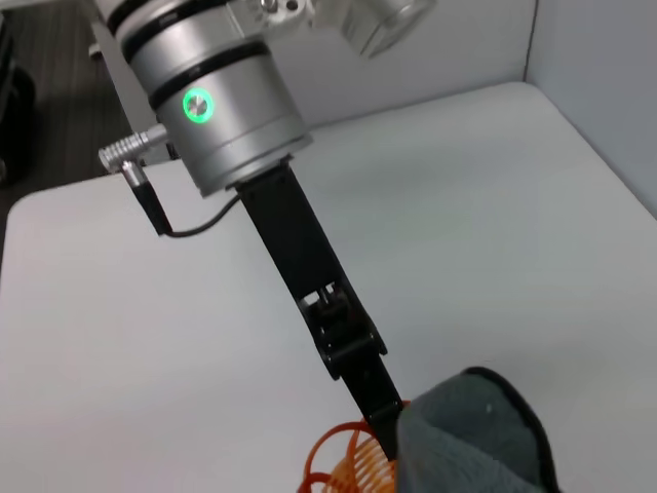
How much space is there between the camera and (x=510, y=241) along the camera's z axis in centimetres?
47.0

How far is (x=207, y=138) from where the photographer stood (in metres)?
0.217

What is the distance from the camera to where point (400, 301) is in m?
0.452

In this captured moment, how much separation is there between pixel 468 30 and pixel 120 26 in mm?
438

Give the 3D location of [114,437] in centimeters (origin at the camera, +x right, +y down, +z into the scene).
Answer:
(-12.4, 12.4, 40.6)

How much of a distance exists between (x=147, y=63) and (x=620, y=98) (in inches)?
16.53

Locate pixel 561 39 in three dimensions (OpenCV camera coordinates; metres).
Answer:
(0.220, -0.178, 0.568)

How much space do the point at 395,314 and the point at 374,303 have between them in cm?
1.8

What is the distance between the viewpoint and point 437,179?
515 mm

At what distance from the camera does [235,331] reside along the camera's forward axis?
0.435 m

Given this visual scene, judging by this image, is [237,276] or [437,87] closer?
[237,276]

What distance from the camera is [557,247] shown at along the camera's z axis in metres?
0.464

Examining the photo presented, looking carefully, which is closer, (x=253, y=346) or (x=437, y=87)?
(x=253, y=346)

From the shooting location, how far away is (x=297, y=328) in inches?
17.10

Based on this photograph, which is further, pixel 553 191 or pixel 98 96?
pixel 98 96

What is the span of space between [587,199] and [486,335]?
14.5cm

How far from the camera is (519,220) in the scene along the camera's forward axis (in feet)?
1.582
